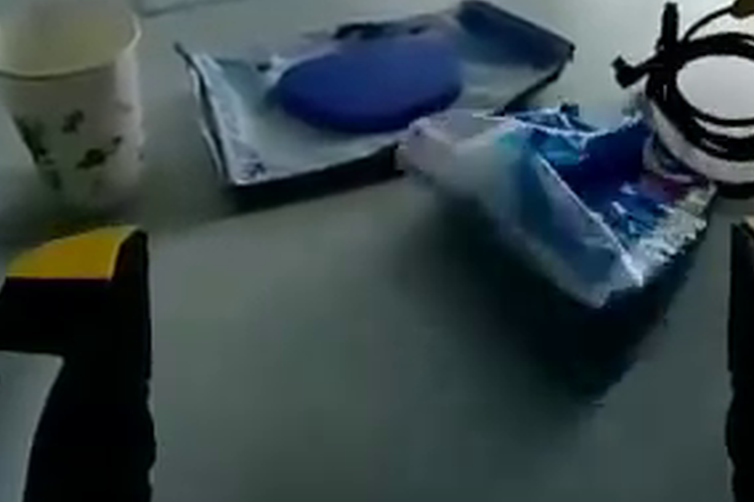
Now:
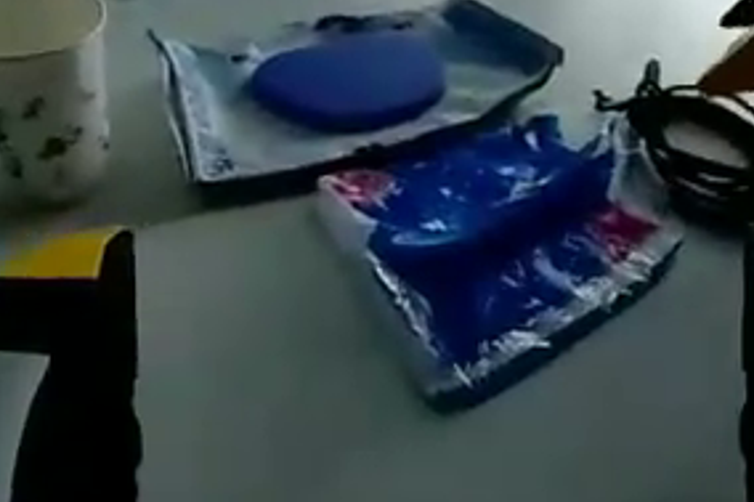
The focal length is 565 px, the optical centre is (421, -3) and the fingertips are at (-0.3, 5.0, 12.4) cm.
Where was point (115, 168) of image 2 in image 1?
[151, 177]
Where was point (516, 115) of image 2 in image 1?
[533, 108]
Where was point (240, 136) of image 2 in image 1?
[270, 141]
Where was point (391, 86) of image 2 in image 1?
[411, 87]
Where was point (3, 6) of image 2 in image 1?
[39, 26]
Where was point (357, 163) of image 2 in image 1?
[382, 161]
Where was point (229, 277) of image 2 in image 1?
[265, 274]
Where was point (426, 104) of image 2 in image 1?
[444, 103]
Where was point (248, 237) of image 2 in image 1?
[281, 235]
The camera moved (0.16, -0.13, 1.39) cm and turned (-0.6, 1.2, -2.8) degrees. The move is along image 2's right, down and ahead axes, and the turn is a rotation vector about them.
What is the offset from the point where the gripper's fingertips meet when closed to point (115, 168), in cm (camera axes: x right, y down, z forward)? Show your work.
Same point in image 1: (151, 177)
Lens distortion: too large to triangulate
Estimated depth ≈ 22.1 cm
Right of the camera ≈ -13.9 cm
Down from the camera ≈ 7.8 cm
From the fingertips = (right, down, depth) - fingertips = (-13.9, 7.8, 22.1) - (-0.3, 5.0, 12.4) = (-13.6, 2.8, 9.7) cm
Would the fingertips close on that exact spot? no
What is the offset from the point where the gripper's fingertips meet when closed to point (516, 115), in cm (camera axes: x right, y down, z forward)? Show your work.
Same point in image 1: (533, 108)
Lens distortion: small
Without the rotation = (533, 108) rotated by (0.6, -1.2, 2.8) degrees = (515, 106)
Disparity in y = 106 - 115 = -9 px, too small to triangulate
Estimated depth ≈ 30.2 cm
Right of the camera ≈ 5.2 cm
Down from the camera ≈ 6.5 cm
From the fingertips = (right, down, depth) - fingertips = (5.2, 6.5, 30.2) - (-0.3, 5.0, 12.4) = (5.5, 1.5, 17.8) cm
Would the fingertips close on that exact spot? no
